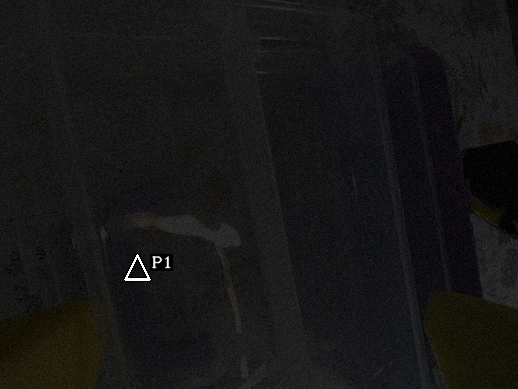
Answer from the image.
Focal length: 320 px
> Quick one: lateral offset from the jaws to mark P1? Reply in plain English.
Just about 3.3 inches left.
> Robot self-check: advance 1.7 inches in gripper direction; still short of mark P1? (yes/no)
Yes.
